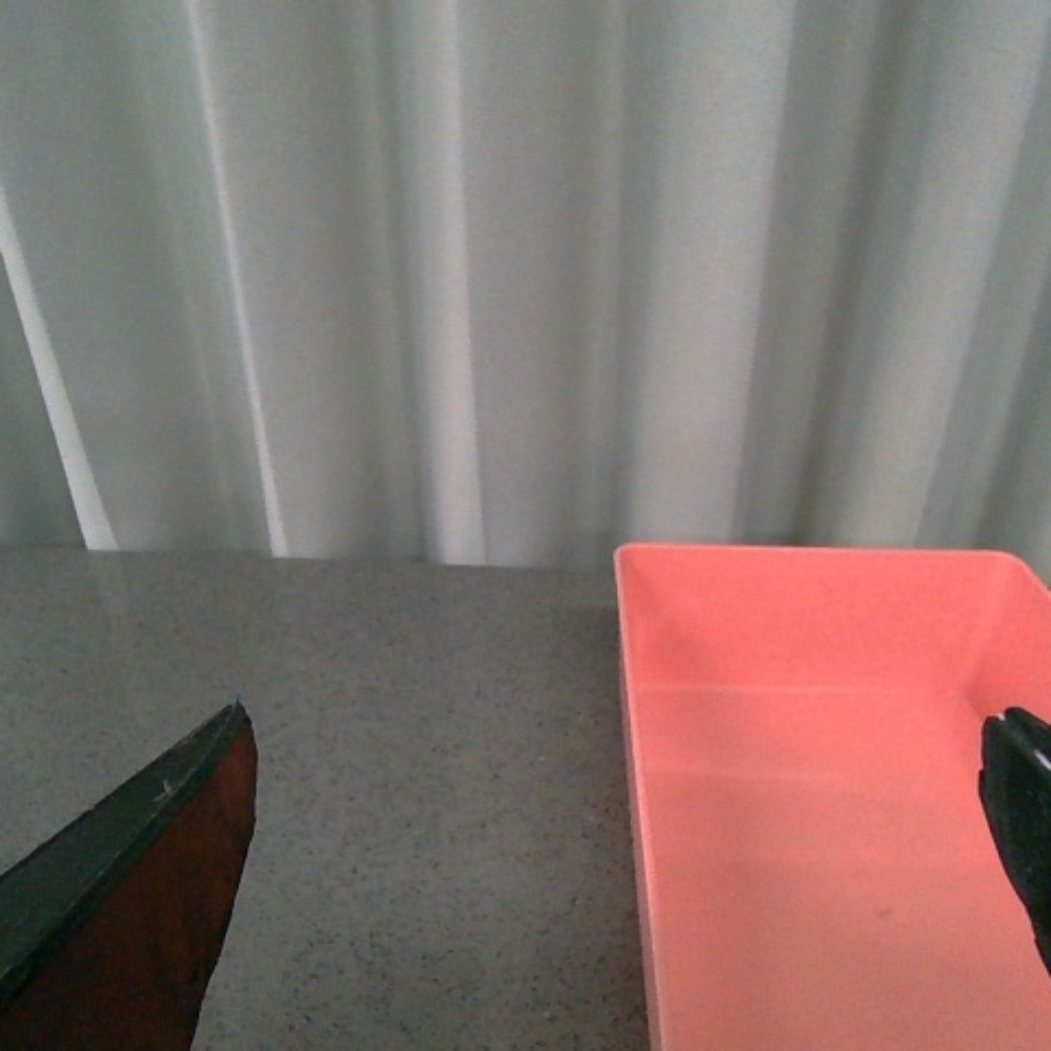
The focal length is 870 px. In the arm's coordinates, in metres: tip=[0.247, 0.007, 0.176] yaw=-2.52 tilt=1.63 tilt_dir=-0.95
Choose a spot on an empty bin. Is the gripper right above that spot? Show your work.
Empty bin: at (839, 791)
Going straight down, the gripper lands: below the picture
Error right in the picture ≈ 0.155 m
Error up in the picture ≈ 0.287 m
Picture right, in the arm's axes = (cos(yaw), sin(yaw)) = (cos(-2.52), sin(-2.52)) = (-0.813, -0.582)
Picture up, in the arm's axes = (-sin(yaw), cos(yaw)) = (0.582, -0.813)
Move = error right × picture right + error up × picture up = 0.155 × (-0.813, -0.582) + 0.287 × (0.582, -0.813) = (0.041, -0.324) m
New position = tip + move = (0.247, 0.007) + (0.041, -0.324) = (0.288, -0.317) m
Distance to move = √(0.041² + (-0.324)²) = 0.327 m
Lined up (within 0.02 m)? 0.327 ≥ 0.02, so no
